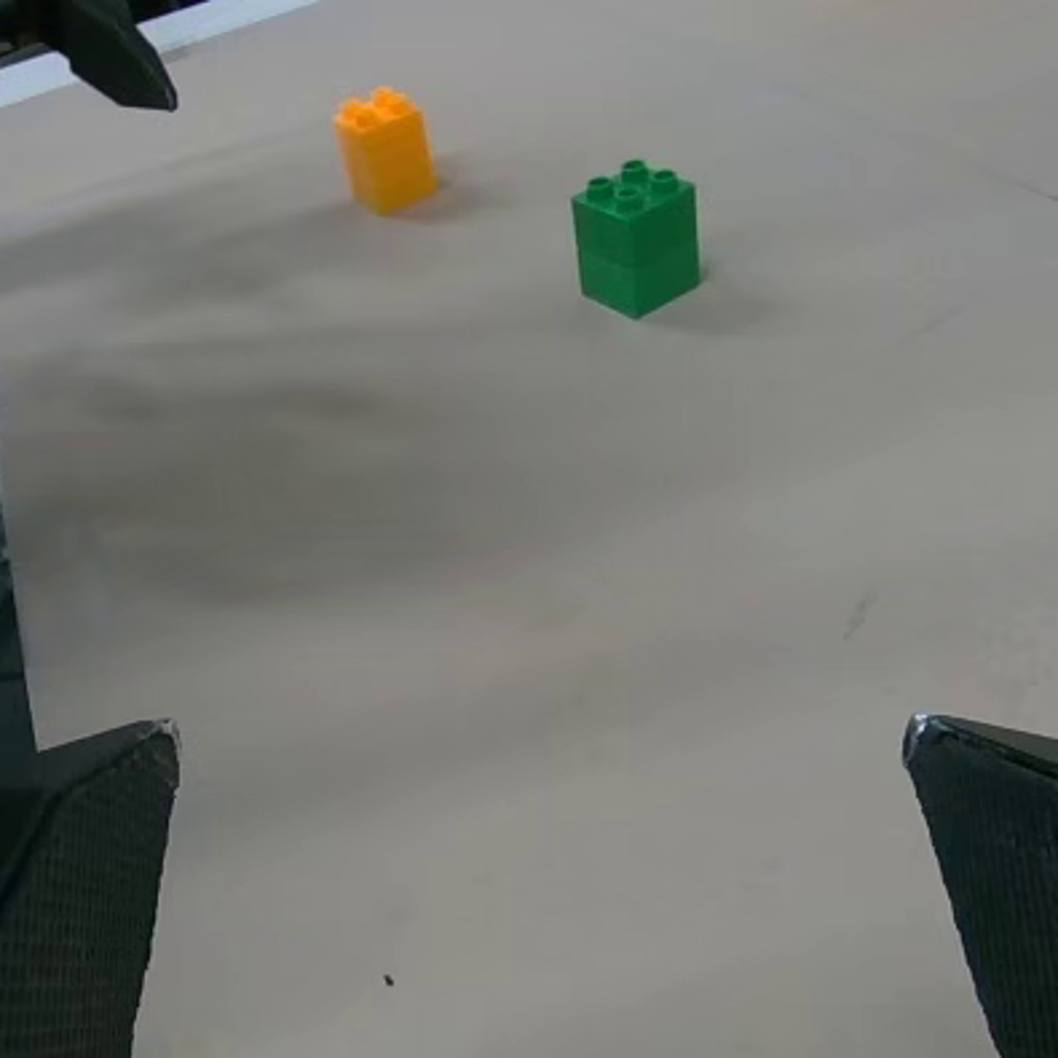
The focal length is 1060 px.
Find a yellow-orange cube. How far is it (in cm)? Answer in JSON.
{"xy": [387, 151], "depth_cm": 44.7}
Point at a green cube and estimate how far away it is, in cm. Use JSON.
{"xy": [636, 239], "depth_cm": 34.7}
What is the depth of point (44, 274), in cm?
48.2
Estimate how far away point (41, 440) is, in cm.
38.0
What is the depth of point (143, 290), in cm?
45.1
